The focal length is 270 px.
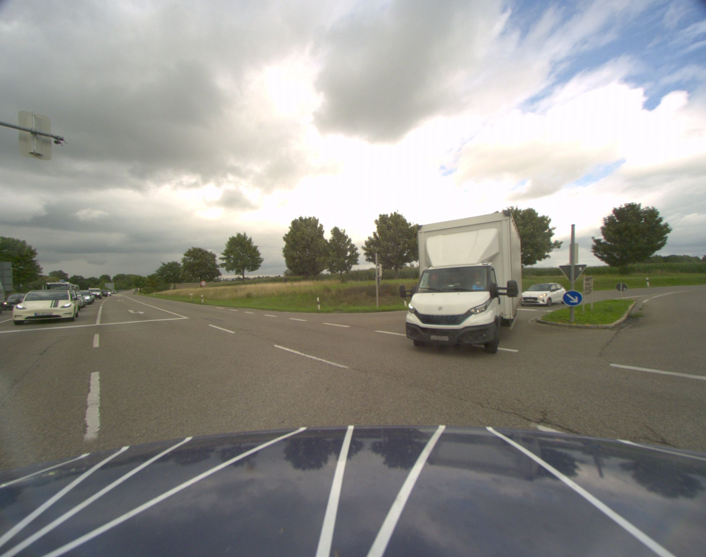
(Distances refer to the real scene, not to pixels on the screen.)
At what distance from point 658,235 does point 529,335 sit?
1892 inches

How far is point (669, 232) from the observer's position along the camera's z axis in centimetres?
3776

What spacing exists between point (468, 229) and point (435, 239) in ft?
3.47

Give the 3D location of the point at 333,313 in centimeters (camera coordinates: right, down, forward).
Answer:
(-134, 233, 1780)

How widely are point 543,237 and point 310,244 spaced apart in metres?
34.7

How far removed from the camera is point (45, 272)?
159 ft

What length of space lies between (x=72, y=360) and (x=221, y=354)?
345cm

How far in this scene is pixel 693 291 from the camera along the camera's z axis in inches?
982

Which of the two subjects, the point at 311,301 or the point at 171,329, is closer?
the point at 171,329

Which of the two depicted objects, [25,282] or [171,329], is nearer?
[171,329]

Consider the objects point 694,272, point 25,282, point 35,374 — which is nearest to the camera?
point 35,374

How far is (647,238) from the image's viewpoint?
1574 inches

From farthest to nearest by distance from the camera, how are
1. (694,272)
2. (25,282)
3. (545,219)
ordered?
(25,282)
(694,272)
(545,219)

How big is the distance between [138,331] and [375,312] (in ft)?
39.8

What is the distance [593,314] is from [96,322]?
24.4 meters

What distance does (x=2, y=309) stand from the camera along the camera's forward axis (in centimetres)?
1863

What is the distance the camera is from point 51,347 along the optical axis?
25.7 ft

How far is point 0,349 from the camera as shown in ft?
25.1

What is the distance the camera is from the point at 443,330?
246 inches

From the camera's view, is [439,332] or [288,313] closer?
[439,332]

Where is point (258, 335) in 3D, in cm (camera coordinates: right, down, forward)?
(-340, 204, 952)

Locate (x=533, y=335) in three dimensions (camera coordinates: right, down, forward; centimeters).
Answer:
(603, 191, 898)

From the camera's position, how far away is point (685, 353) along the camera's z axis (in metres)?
6.47
